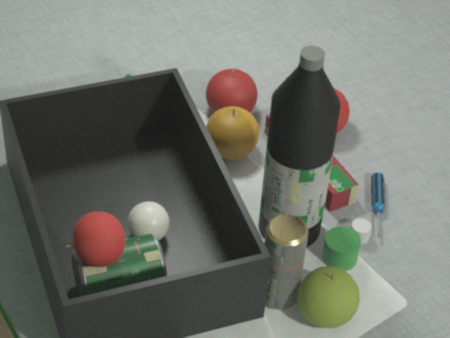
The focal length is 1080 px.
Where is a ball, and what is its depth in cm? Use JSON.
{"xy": [148, 220], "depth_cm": 145.2}
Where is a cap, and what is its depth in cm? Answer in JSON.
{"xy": [362, 229], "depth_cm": 150.1}
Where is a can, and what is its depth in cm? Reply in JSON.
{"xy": [285, 259], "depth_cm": 134.8}
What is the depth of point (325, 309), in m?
1.36
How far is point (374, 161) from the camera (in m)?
1.63
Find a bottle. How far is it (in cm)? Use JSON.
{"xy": [300, 144], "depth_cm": 135.9}
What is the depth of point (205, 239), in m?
1.50
